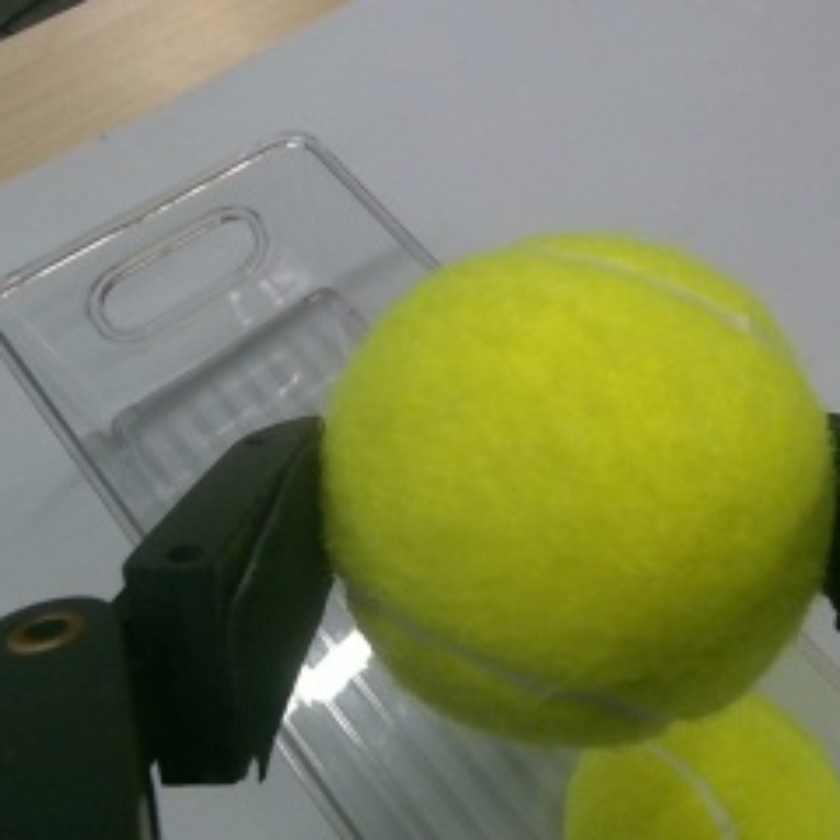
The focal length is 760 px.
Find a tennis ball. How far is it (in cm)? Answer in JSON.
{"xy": [575, 449], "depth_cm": 6.7}
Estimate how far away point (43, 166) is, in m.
0.30
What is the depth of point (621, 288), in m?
0.07
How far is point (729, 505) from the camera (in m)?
0.07
